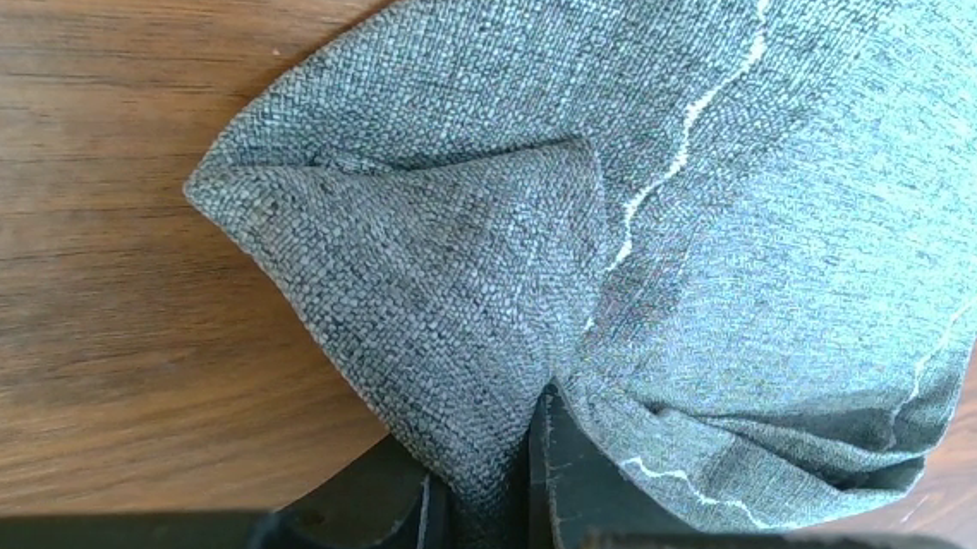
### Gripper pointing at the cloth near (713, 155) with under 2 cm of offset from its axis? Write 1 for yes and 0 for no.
0

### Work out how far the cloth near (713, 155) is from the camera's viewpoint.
14.2 cm

